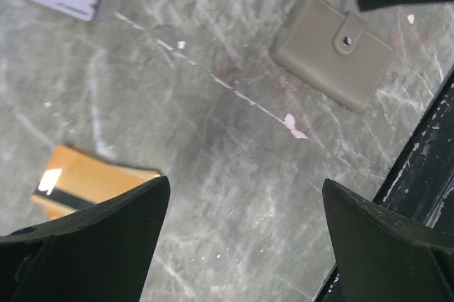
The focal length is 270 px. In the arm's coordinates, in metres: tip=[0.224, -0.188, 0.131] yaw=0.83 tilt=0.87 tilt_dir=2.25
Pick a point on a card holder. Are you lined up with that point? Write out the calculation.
Card holder: pixel (328, 50)
Going straight down, the gripper lands at: (229, 166)
Error right in the image ≈ 0.096 m
Error up in the image ≈ 0.115 m
Image right, in the arm's axes = (cos(yaw), sin(yaw)) = (cos(0.83), sin(0.83)) = (0.675, 0.738)
Image up, in the arm's axes = (-sin(yaw), cos(yaw)) = (-0.738, 0.675)
Move = error right × image right + error up × image up = 0.096 × (0.675, 0.738) + 0.115 × (-0.738, 0.675) = (-0.020, 0.148) m
Goal = tip + move = (0.224, -0.188) + (-0.020, 0.148) = (0.204, -0.040) m
Length of the move = √((-0.020)² + 0.148²) = 0.149 m
Lined up (within 0.02 m)? 0.149 ≥ 0.02, so no
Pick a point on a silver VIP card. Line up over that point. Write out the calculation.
Silver VIP card: pixel (86, 12)
Going straight down, the gripper lands at: (229, 166)
Error right in the image ≈ -0.124 m
Error up in the image ≈ 0.135 m
Image right, in the arm's axes = (cos(yaw), sin(yaw)) = (cos(0.83), sin(0.83)) = (0.675, 0.738)
Image up, in the arm's axes = (-sin(yaw), cos(yaw)) = (-0.738, 0.675)
Move = error right × image right + error up × image up = -0.124 × (0.675, 0.738) + 0.135 × (-0.738, 0.675) = (-0.183, 0.000) m
Goal = tip + move = (0.224, -0.188) + (-0.183, 0.000) = (0.041, -0.188) m
Length of the move = √((-0.183)² + 0.000²) = 0.183 m
Lined up before moving (within 0.02 m)? 0.183 ≥ 0.02, so no
